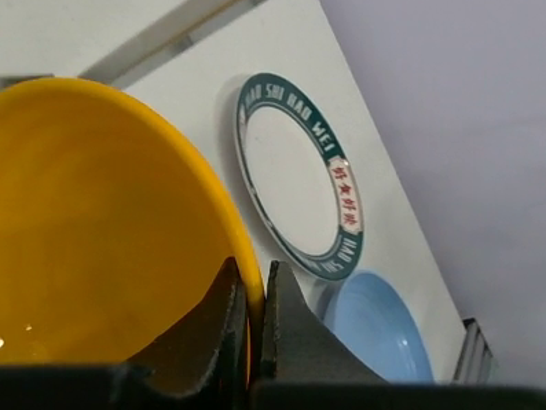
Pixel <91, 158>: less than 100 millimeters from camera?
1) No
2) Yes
1)
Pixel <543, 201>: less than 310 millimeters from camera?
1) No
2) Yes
1)
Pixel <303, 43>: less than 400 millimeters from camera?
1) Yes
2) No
2)
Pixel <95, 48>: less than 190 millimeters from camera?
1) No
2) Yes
1)
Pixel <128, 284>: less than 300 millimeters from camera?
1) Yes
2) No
1)
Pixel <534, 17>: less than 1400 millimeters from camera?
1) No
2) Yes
2)
